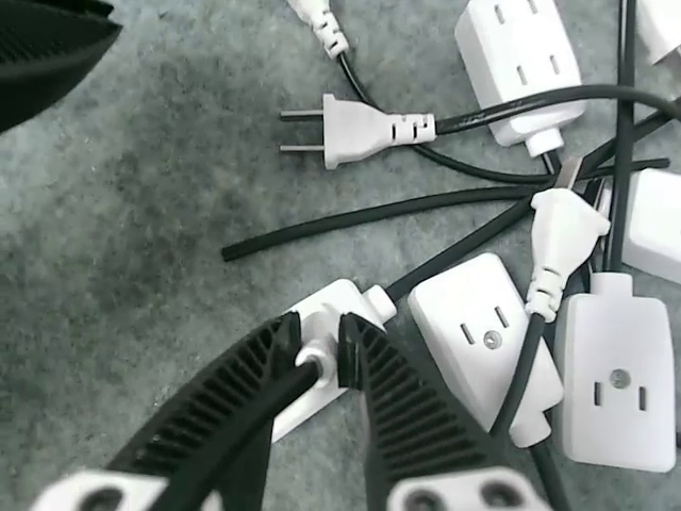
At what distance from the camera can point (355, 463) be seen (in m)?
0.149

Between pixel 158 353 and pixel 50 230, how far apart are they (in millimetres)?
51

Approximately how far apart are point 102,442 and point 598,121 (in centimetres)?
19.0

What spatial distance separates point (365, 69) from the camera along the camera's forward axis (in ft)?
0.530

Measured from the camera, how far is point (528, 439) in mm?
150

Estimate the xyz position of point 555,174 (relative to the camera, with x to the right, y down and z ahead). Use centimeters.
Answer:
(6.9, -2.7, 16.1)

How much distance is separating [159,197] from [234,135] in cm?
3.1

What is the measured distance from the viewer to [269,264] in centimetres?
15.3

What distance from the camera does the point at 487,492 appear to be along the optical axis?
0.246 feet

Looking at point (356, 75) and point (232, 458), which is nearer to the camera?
point (232, 458)

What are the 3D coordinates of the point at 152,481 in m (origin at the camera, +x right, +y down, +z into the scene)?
(-0.030, 0.034, 0.073)

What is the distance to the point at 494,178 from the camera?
159 mm

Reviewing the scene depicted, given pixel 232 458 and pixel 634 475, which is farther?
pixel 634 475

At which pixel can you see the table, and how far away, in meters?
(129,266), 0.151 meters

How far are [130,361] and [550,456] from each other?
0.442 feet

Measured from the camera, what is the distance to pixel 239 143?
0.513ft

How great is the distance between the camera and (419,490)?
0.251 ft

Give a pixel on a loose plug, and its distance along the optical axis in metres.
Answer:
[358,129], 0.156 metres

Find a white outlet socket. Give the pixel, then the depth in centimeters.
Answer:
[351, 302], 14.8 centimeters
